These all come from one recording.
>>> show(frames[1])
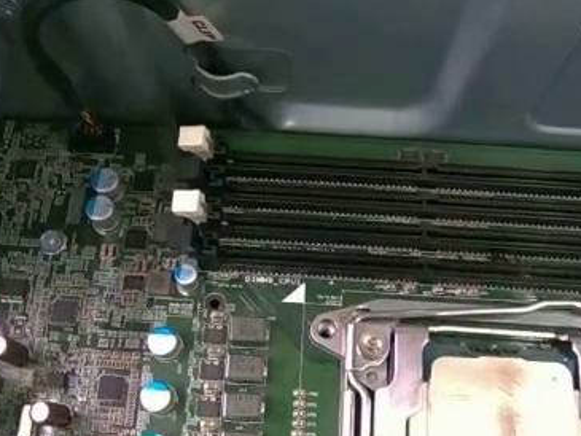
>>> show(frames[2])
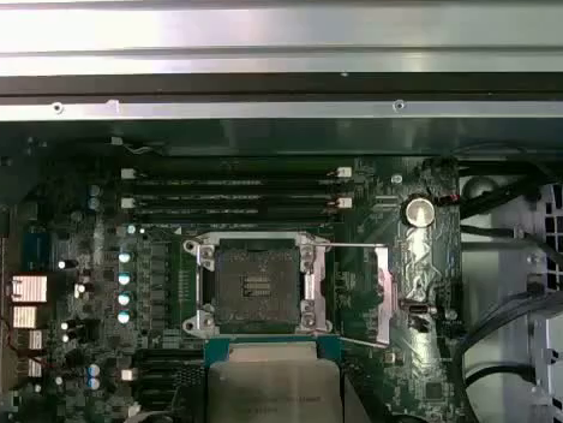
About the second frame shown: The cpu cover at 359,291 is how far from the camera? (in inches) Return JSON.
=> {"answer_in": 13.3}
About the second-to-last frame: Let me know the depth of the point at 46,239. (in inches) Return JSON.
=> {"answer_in": 7.2}
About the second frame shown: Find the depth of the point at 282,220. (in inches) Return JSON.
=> {"answer_in": 13.2}
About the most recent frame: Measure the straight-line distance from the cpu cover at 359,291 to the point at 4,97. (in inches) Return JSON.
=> {"answer_in": 9.8}
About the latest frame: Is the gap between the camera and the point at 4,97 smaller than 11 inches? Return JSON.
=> {"answer": true}
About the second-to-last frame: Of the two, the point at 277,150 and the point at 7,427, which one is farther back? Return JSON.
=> {"answer": "point at 277,150"}
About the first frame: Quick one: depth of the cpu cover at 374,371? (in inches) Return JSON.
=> {"answer_in": 6.7}
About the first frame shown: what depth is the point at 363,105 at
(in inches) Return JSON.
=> {"answer_in": 7.7}
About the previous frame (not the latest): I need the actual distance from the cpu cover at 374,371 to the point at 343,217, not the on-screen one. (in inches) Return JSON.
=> {"answer_in": 1.8}
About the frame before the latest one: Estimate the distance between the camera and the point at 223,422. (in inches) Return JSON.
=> {"answer_in": 6.5}
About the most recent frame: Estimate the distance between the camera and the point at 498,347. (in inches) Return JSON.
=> {"answer_in": 14.0}
